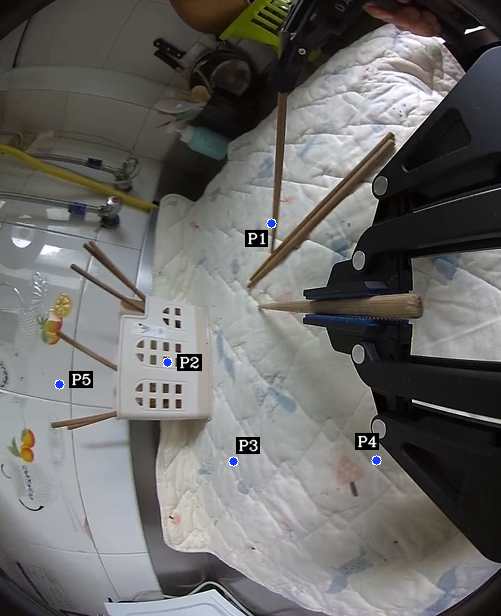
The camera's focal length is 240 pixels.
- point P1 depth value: 29.4 centimeters
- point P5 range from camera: 30.9 centimeters
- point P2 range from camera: 33.1 centimeters
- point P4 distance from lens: 13.6 centimeters
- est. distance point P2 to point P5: 22.1 centimeters
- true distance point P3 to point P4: 20.0 centimeters
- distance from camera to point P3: 27.3 centimeters
